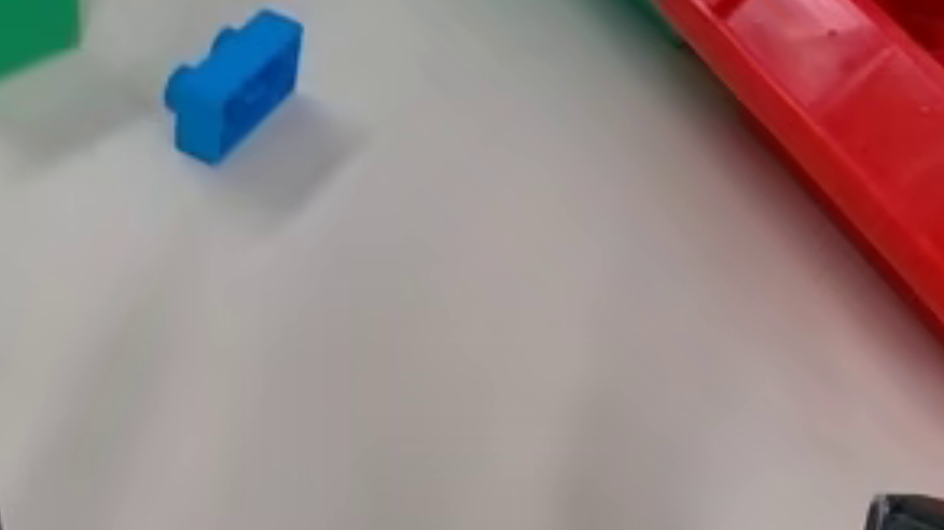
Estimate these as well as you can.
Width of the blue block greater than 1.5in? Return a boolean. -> false
